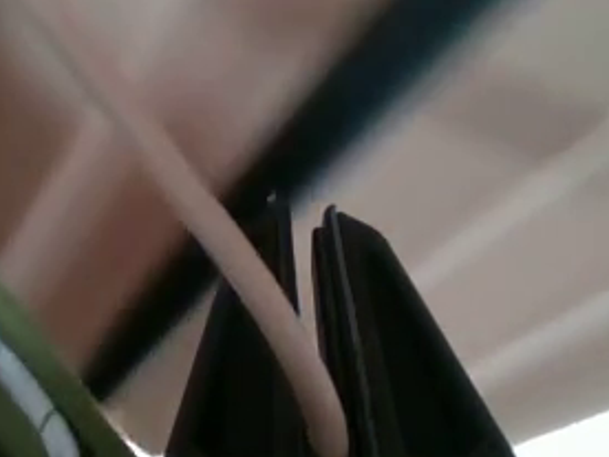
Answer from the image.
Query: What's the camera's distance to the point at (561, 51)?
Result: Looks like 0.474 m.
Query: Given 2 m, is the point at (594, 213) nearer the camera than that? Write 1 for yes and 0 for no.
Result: 1
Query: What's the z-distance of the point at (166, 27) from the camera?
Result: Somewhere near 0.416 m.
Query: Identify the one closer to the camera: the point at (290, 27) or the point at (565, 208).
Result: The point at (290, 27) is nearer the lens.
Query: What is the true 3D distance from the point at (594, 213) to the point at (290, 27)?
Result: Approximately 0.350 m.
